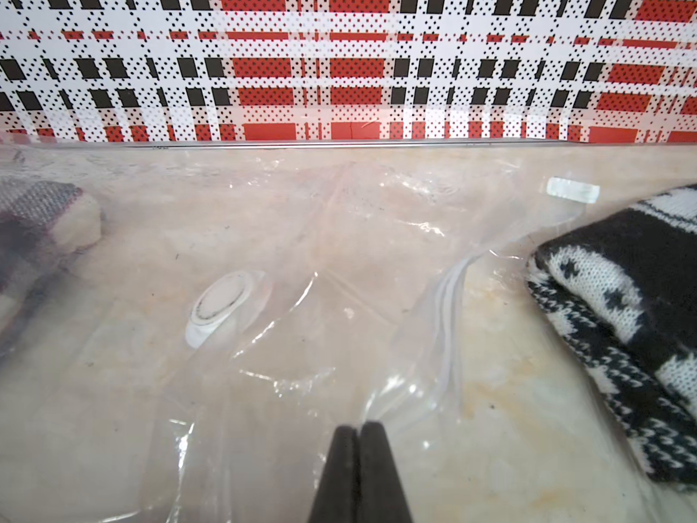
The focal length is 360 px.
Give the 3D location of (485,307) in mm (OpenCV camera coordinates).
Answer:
(105, 32, 278)

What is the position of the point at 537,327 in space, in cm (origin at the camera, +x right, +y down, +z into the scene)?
(14.0, 4.5, 26.9)

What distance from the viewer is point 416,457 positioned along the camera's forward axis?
21.0 cm

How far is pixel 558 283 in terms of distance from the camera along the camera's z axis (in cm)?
26.1

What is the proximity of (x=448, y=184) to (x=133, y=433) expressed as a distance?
1.088 ft

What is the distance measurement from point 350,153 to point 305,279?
7.77 inches

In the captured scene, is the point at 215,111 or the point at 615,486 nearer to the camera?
the point at 615,486

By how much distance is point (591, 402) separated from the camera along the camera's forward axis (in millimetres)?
234

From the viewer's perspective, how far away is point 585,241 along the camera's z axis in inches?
9.83

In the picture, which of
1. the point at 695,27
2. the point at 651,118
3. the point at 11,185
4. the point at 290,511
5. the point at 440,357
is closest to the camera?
the point at 290,511

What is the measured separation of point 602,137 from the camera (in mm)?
501

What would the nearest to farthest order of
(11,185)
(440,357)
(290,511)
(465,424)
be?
(290,511)
(465,424)
(440,357)
(11,185)

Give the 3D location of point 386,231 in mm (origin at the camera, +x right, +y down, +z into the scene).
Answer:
(35, -26, 332)

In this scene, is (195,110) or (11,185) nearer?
(11,185)

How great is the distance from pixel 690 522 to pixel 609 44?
468 millimetres

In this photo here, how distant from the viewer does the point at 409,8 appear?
39.3 cm

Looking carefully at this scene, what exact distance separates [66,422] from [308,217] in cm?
21.9

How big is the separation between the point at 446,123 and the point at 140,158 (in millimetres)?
388

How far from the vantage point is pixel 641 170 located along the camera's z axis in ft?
1.360

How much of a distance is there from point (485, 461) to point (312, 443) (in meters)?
0.098

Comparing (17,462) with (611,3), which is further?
(611,3)

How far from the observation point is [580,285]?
240 mm

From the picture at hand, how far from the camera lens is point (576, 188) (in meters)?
0.384
